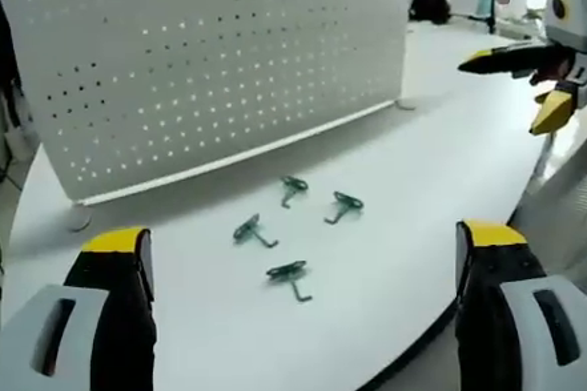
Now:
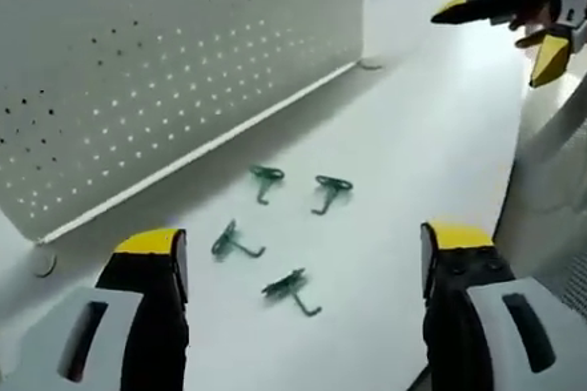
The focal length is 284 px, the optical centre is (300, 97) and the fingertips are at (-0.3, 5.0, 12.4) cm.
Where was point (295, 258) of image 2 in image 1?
[301, 253]
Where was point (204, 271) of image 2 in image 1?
[222, 252]
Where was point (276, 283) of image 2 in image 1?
[277, 269]
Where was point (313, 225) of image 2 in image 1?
[324, 231]
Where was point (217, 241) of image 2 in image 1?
[239, 228]
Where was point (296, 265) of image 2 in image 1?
[299, 257]
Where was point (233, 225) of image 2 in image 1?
[256, 218]
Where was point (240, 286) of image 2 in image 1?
[250, 268]
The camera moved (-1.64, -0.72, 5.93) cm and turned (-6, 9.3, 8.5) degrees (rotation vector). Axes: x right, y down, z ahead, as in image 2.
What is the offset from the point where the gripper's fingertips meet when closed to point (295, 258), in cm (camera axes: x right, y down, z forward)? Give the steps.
Match in image 1: (301, 253)
Lens distortion: large, but it mostly cancels out here
Corrected for the turn = (301, 253) rotated by (6, -9.3, -8.5) degrees = (276, 219)
Disparity in y = 219 - 258 = -39 px
Pixels from centre = 219 - 97 = 122 px
Depth = (focal length · move down - pixels from centre · move ahead) / disparity = (284 · (-0.72) - 122 · 5.93) / (-39) = (-204.48 - 723.46) / (-39) = -927.94 / (-39) = 23.8 cm
Right of the camera ≈ -0.4 cm
Down from the camera ≈ 15.3 cm
From the fingertips = (right, down, depth) - fingertips = (-0.4, 15.3, 23.8) - (-0.3, 5.0, 12.4) = (-0.1, 10.3, 11.4) cm
If I closed now, would that point be between the fingertips? no
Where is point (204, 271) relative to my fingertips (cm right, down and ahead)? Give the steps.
Match in image 1: (222, 252)
Lens distortion: too large to triangulate
Depth ≈ 22.7 cm
Right of the camera ≈ -9.3 cm
Down from the camera ≈ 17.1 cm
From the fingertips = (right, down, depth) - fingertips = (-9.3, 17.1, 22.7) - (-0.3, 5.0, 12.4) = (-9.0, 12.1, 10.3) cm
If I closed now, would that point be between the fingertips? no
